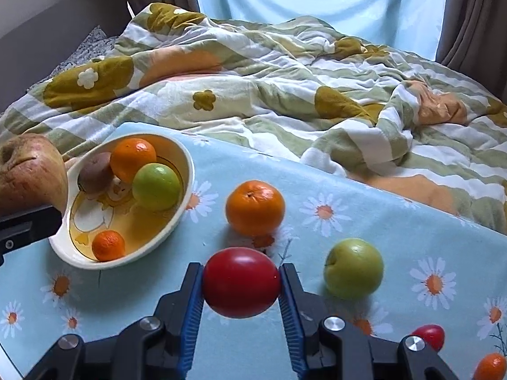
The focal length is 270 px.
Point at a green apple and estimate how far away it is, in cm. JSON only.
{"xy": [353, 270], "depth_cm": 20.3}
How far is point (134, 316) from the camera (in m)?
0.243
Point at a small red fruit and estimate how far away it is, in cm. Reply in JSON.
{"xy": [241, 280], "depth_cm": 10.4}
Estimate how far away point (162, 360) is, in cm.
6.5
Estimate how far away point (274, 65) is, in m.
0.792
